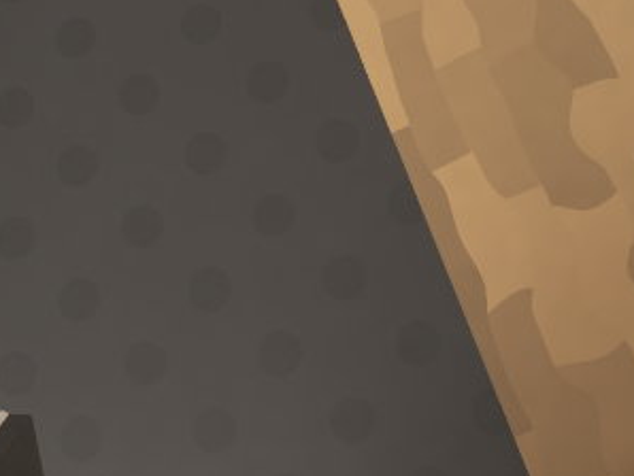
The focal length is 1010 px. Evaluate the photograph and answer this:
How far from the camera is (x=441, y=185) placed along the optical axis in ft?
0.669

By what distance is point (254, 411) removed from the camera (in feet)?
0.691

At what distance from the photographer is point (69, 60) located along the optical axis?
0.229 metres

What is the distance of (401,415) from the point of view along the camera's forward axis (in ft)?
0.665

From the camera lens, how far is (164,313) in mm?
218

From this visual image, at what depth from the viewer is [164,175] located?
22.0 cm

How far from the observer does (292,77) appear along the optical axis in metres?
0.215

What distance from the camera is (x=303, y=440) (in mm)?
207

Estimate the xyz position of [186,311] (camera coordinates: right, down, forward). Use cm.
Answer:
(-2.6, 1.5, 21.6)

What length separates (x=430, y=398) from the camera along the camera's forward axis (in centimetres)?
20.1
